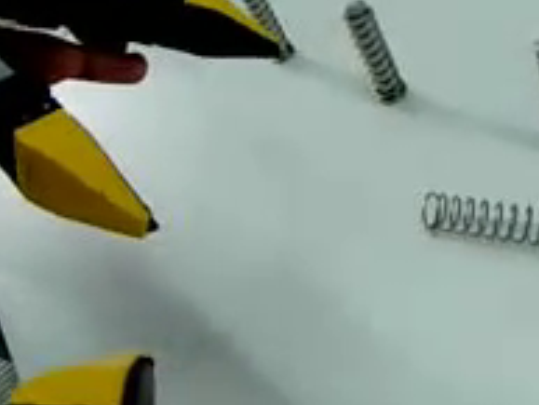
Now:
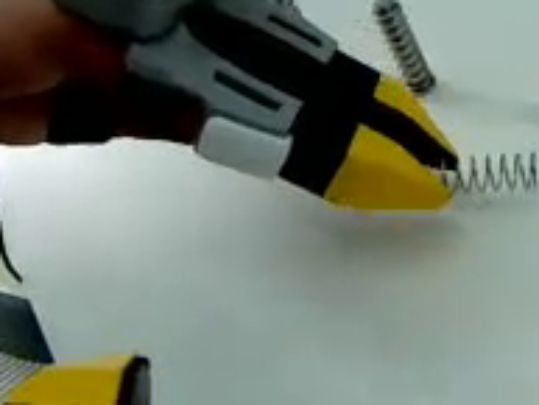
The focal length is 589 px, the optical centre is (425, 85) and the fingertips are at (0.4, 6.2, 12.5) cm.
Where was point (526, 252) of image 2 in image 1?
[497, 276]
